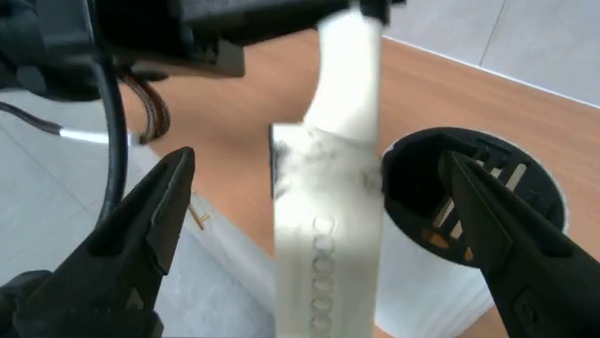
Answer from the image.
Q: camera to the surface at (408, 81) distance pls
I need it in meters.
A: The depth is 0.701 meters.
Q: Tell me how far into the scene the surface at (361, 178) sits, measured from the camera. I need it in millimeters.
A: It's about 140 millimeters away.
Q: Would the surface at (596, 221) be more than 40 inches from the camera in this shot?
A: No.
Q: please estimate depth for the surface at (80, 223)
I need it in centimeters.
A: Roughly 100.7 centimeters.
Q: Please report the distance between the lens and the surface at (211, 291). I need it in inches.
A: 50.6 inches from the camera.
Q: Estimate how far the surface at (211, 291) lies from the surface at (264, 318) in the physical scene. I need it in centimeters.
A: Approximately 24.9 centimeters.
